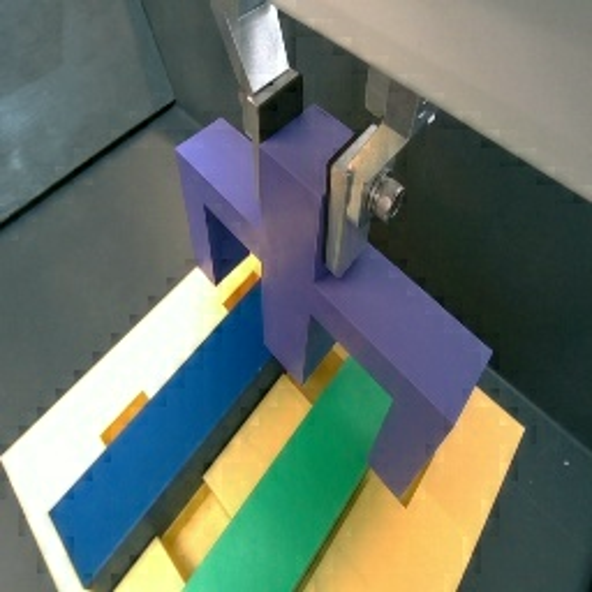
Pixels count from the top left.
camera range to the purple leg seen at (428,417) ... 12.7 cm
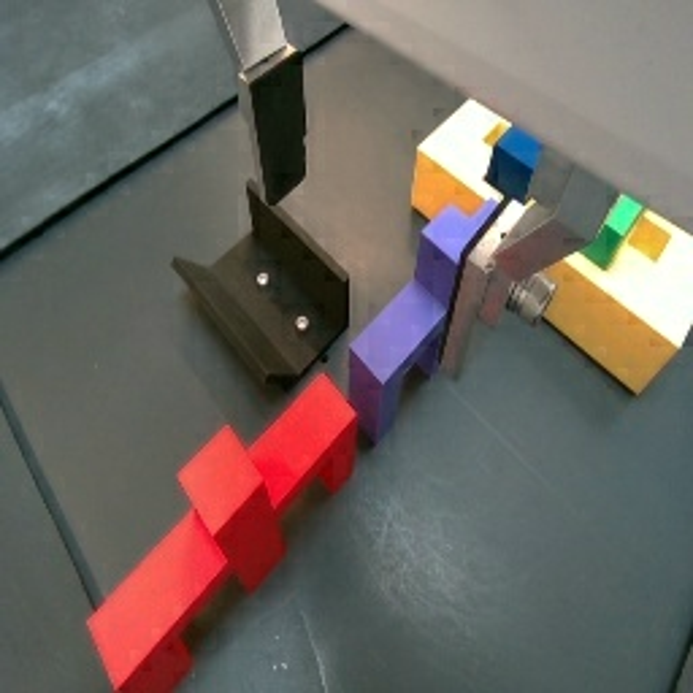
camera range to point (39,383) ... 33.3 cm
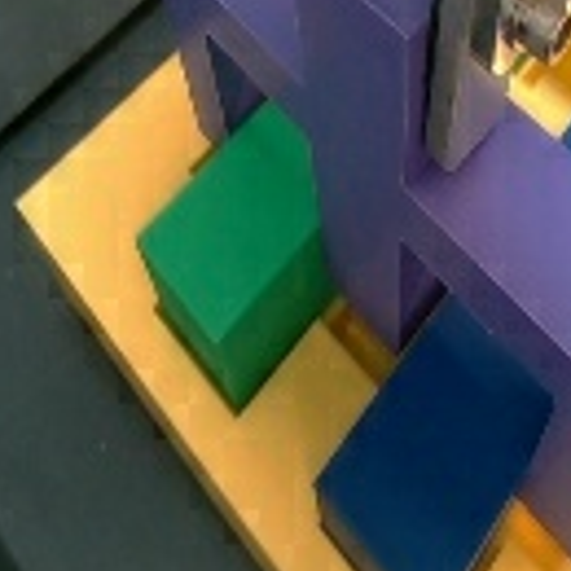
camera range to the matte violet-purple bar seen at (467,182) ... 14.3 cm
